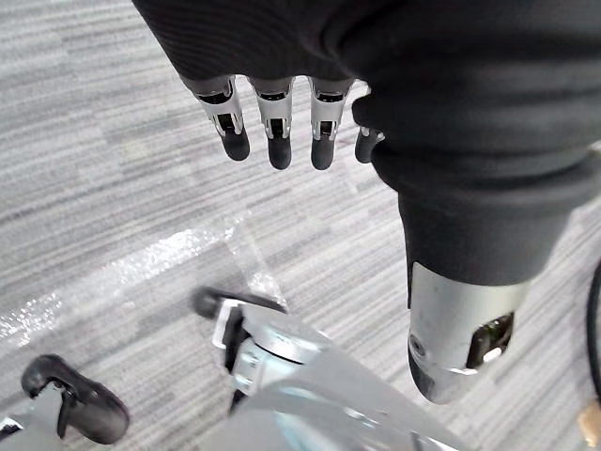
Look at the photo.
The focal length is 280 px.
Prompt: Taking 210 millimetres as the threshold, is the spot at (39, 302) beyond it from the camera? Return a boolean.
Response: True

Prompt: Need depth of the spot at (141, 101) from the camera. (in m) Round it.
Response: About 0.54 metres.

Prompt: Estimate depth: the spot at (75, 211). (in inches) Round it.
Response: About 20 inches.

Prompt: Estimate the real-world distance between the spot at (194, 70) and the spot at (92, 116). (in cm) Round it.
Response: About 58 centimetres.

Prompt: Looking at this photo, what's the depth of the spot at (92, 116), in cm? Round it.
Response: About 52 centimetres.

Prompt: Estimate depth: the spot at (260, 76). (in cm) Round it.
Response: About 9 centimetres.

